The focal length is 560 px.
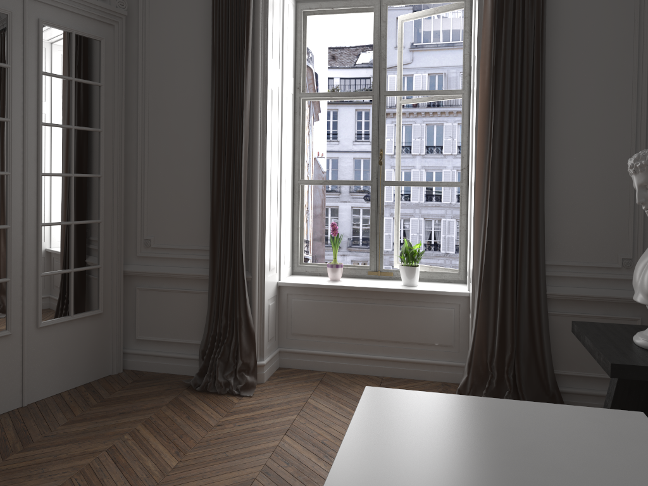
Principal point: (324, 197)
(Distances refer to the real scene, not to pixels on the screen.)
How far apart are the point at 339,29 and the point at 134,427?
568 centimetres

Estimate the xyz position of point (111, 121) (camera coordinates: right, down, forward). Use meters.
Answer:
(-1.59, -0.57, 4.18)

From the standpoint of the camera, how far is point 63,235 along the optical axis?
3853 mm

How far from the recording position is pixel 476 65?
3.77 metres

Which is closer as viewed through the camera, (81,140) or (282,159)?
(81,140)

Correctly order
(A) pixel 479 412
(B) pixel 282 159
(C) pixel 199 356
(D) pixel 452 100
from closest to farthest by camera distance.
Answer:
(A) pixel 479 412, (C) pixel 199 356, (B) pixel 282 159, (D) pixel 452 100

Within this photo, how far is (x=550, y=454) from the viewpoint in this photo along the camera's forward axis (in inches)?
59.1

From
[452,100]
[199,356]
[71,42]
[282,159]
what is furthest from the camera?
[452,100]

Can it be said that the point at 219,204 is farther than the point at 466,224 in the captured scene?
No

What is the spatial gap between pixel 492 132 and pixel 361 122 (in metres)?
3.97

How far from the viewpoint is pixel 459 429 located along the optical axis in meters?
1.65

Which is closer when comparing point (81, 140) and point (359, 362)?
point (81, 140)

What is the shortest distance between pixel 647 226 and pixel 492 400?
2.32m

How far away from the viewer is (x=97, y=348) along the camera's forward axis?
4.12 metres

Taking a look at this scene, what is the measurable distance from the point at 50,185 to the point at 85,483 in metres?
1.93

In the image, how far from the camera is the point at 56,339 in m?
3.82

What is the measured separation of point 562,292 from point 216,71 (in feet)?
9.29

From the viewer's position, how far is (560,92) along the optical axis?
12.0 ft

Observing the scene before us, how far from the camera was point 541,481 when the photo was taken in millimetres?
1361

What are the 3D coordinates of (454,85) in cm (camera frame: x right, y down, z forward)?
(168, -146, 724)

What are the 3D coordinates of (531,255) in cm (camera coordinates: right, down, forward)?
(135, 37, 363)

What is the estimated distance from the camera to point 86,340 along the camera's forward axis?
4.04 meters

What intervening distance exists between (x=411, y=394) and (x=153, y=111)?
3183 millimetres
